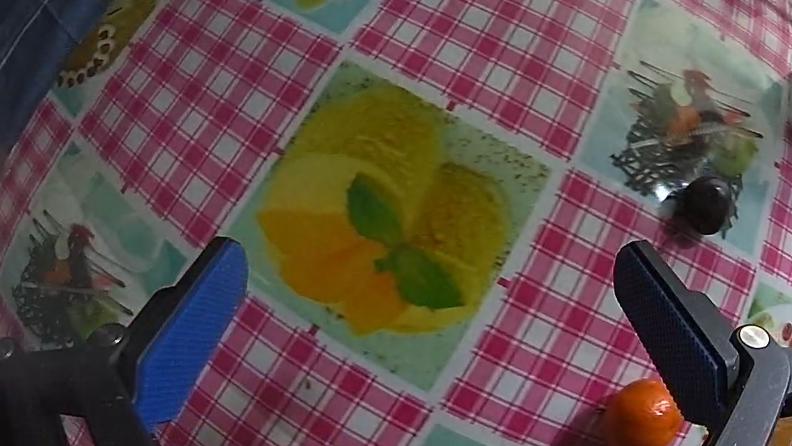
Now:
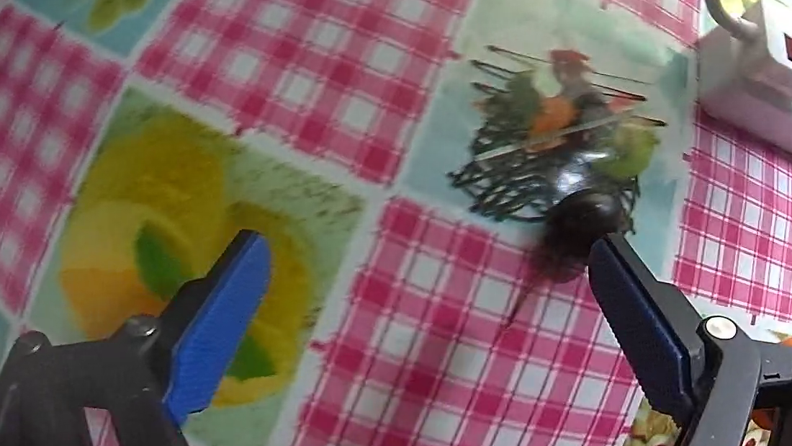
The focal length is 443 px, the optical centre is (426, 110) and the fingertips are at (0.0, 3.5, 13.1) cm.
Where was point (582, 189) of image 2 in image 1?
[703, 177]
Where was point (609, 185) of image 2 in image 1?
[721, 178]
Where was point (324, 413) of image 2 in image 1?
[499, 340]
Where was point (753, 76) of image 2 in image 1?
out of view
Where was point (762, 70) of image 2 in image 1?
out of view
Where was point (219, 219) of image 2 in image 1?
[431, 175]
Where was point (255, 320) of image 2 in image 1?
[453, 259]
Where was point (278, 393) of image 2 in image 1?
[462, 321]
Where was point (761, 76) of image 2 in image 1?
out of view
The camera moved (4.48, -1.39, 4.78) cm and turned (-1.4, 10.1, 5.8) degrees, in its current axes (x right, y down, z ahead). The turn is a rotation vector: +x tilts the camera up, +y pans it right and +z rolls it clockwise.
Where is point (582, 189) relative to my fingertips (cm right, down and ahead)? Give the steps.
Same point in image 1: (703, 177)
Lens distortion: significant, but it mostly cancels in the depth
Corrected for the turn = (703, 177) rotated by (1.4, -10.1, -5.8) degrees = (608, 139)
Parallax in y = 139 - 189 = -50 px
Pixels from centre = 139 - 110 = 29 px
Depth = (focal length * move down - pixels from centre * move ahead) / parallax = (443 * (-1.39) - 29 * 4.78) / (-50) = (-615.77 - 138.62) / (-50) = -754.39 / (-50) = 15.1 cm
Right of the camera ~ 5.6 cm
Down from the camera ~ 2.9 cm
From the fingertips = (right, down, depth) - fingertips = (5.6, 2.9, 15.1) - (0.0, 3.5, 13.1) = (5.6, -0.6, 2.0) cm
Would the fingertips close on that exact spot? no
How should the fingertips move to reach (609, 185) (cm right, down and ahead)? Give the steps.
Same point in image 1: (721, 178)
Lens distortion: significant, but it mostly cancels in the depth
Corrected for the turn = (721, 178) rotated by (1.4, -10.1, -5.8) degrees = (623, 138)
Parallax in y = 138 - 185 = -47 px
Pixels from centre = 138 - 110 = 28 px
Depth = (focal length * move down - pixels from centre * move ahead) / parallax = (443 * (-1.39) - 28 * 4.78) / (-47) = (-615.77 - 133.84) / (-47) = -749.61 / (-47) = 15.9 cm
Right of the camera ~ 7.1 cm
Down from the camera ~ 2.9 cm
From the fingertips = (right, down, depth) - fingertips = (7.1, 2.9, 15.9) - (0.0, 3.5, 13.1) = (7.1, -0.6, 2.8) cm
Would the fingertips close on that exact spot? no
